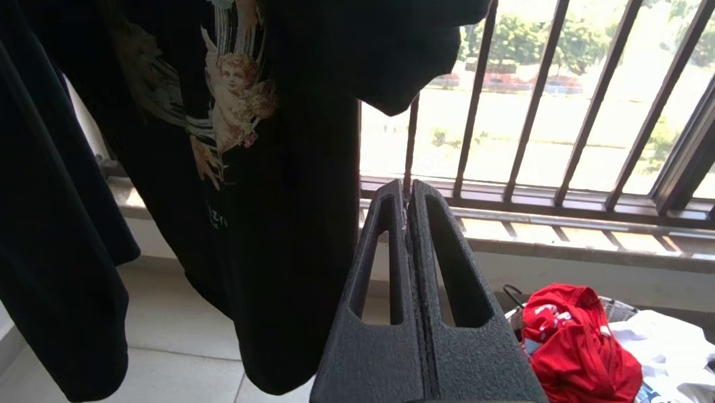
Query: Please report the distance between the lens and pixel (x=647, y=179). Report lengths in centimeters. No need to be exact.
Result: 107 cm from the camera.
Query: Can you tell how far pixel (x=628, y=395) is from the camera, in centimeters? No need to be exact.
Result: 63 cm, roughly.
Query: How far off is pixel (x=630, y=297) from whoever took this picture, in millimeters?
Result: The depth is 1119 mm.
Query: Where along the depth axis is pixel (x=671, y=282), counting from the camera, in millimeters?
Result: About 1066 mm.
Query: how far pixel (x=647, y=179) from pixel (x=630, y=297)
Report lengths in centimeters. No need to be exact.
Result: 31 cm or so.
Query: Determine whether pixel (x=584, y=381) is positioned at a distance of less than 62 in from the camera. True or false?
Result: true
